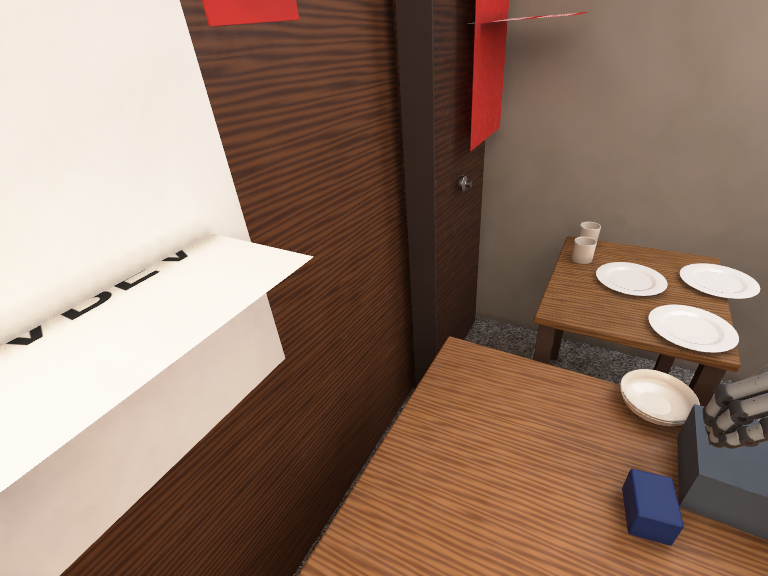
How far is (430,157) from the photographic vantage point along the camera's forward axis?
144.3 centimetres

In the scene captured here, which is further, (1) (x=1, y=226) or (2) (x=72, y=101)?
(2) (x=72, y=101)

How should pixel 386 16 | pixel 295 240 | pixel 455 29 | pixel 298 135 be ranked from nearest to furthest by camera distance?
pixel 298 135
pixel 295 240
pixel 386 16
pixel 455 29

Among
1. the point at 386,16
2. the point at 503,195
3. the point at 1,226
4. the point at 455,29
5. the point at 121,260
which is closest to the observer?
the point at 1,226

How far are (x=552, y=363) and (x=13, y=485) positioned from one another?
2392 mm

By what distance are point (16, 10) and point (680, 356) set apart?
5.665 feet

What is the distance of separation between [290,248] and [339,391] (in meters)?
0.676

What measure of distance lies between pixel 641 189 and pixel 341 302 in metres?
1.548

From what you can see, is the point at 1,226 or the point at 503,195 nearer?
the point at 1,226

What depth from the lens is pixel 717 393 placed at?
655 mm

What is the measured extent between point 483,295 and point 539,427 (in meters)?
1.547

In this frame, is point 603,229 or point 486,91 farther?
point 603,229

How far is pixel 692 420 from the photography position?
3.425 feet

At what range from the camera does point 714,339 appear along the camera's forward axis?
135.4 cm

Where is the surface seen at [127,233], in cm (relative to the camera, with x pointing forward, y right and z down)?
(54.2, -34.6, -7.3)

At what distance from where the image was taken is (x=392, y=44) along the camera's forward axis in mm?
1375

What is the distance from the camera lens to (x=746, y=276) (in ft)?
5.309

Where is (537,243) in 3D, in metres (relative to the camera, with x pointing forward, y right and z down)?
(2.315, 0.883, -0.256)

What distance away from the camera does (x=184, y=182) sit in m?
0.598

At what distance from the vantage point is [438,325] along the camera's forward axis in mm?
2056

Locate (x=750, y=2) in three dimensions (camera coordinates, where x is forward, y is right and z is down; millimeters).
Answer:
(1446, 1317, -1026)

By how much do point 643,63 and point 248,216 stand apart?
1.747m

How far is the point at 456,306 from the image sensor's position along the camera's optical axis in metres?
2.264
